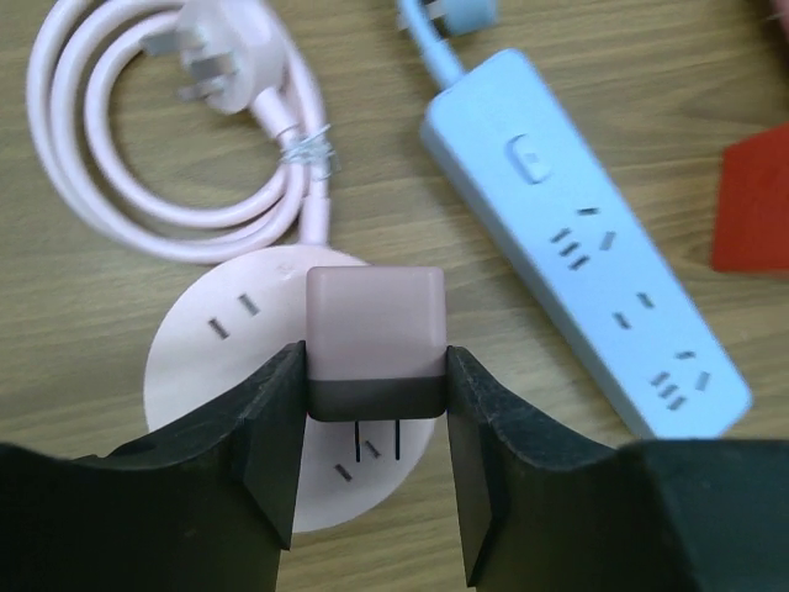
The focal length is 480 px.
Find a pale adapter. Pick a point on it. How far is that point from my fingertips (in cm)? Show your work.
Where the fingertips would meet: at (378, 355), depth ≈ 14.9 cm
Pale adapter: at (375, 327), depth ≈ 13.6 cm
Forward = object depth − fingertip depth = 13.6 − 14.9 = -1.3 cm
Right of the fingertips ≈ -0.1 cm
Down from the fingertips ≈ -0.9 cm
Straight-line distance = √(forward² + right² + down²) = √((-1.3)² + (-0.1)² + (-0.9)²) = 1.6 cm
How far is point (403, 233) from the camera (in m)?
0.197
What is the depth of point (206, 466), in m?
0.068
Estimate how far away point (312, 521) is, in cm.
16.7
